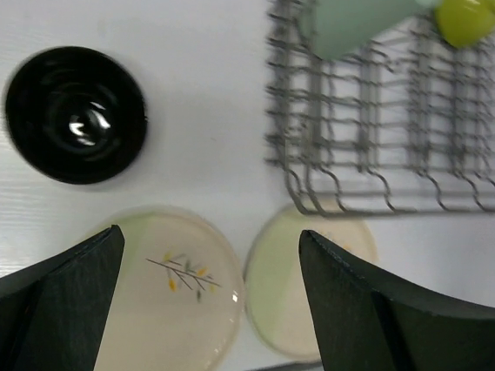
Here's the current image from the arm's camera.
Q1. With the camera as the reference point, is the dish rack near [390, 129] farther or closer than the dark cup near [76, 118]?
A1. Farther

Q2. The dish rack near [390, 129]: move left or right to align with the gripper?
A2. Left

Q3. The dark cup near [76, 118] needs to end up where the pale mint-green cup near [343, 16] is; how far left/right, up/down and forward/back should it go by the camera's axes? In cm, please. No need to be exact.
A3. Right 27cm, then up 12cm, then forward 5cm

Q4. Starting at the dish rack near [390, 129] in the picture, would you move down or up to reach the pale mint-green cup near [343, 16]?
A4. Up

